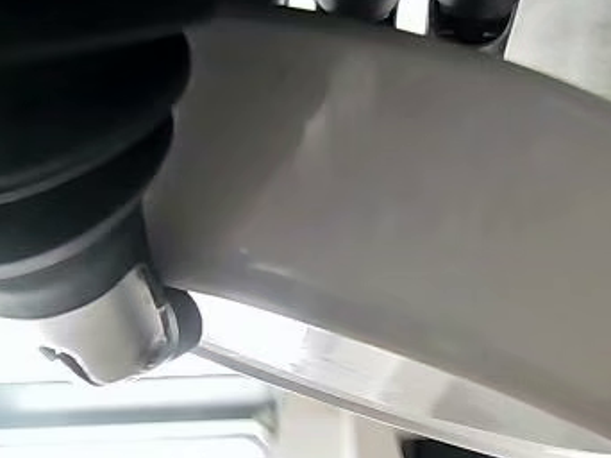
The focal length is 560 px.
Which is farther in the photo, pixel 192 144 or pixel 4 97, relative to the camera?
pixel 192 144

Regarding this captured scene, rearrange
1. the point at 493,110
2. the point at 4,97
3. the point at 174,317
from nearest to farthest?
the point at 4,97 < the point at 493,110 < the point at 174,317

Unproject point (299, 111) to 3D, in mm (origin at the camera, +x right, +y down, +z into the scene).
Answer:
(-1, -17, 84)

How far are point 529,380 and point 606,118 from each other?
4.1 centimetres

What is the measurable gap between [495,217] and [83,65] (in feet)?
0.20

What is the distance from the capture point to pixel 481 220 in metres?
0.09

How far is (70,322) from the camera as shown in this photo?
82mm

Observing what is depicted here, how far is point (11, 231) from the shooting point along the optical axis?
6.1 centimetres

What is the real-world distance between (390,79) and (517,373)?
0.161 ft

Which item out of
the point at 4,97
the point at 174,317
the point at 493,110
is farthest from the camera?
the point at 174,317

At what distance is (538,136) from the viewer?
83 millimetres

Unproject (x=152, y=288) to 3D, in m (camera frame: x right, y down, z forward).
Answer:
(-0.025, 0.010, 0.093)

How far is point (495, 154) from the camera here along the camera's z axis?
8.3 centimetres

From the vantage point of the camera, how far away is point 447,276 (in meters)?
0.09

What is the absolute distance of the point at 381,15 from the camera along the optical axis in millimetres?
102

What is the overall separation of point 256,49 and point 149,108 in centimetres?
2.7

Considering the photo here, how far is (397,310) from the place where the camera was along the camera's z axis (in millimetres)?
87

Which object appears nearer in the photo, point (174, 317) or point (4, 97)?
point (4, 97)

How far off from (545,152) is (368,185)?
26 millimetres

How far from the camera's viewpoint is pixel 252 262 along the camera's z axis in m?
0.09

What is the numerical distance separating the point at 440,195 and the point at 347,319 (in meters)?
0.02

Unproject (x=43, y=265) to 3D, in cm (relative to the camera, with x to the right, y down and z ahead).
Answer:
(-3.1, 0.4, 6.7)
